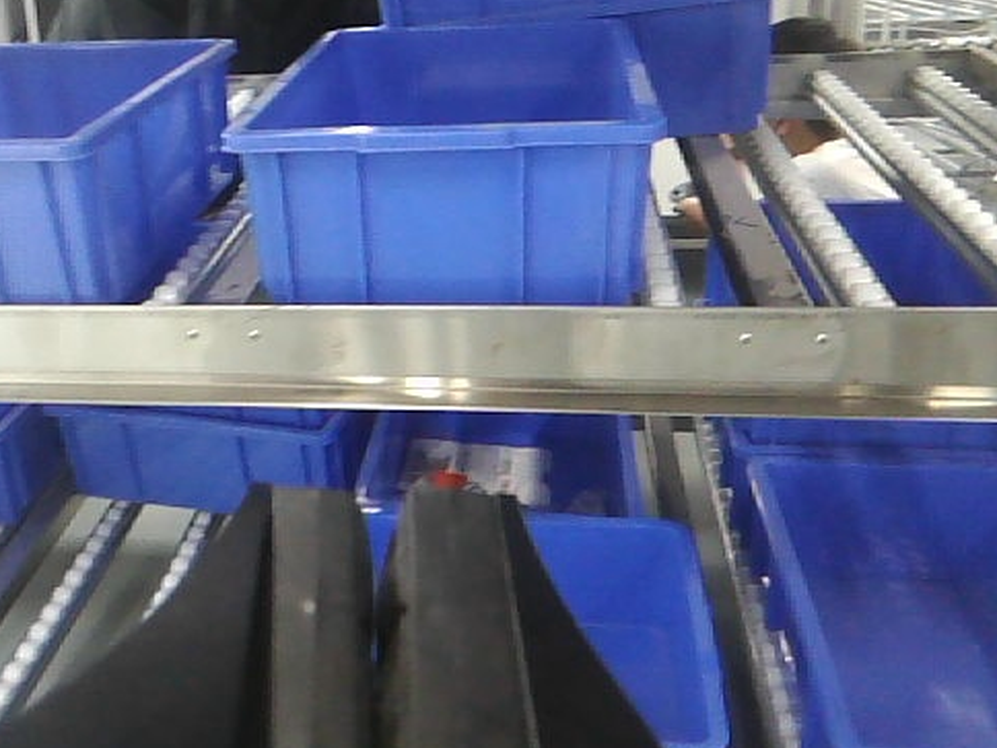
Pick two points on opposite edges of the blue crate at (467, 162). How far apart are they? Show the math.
True size ≈ 31.1 cm
Opposite edges: (246, 162), (647, 162)
Size in the image = 647 - 246 = 401 px
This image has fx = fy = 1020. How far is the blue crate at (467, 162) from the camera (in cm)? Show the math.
Depth = focal length × true size / size in the image = 1020 × 31.1 / 401 = 79.1 cm
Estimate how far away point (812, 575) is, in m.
1.30
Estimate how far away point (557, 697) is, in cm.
8.4
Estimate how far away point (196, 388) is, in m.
0.90
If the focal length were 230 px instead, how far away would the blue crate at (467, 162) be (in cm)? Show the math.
Depth = focal length × true size / size in the image = 230 × 31.1 / 401 = 17.8 cm
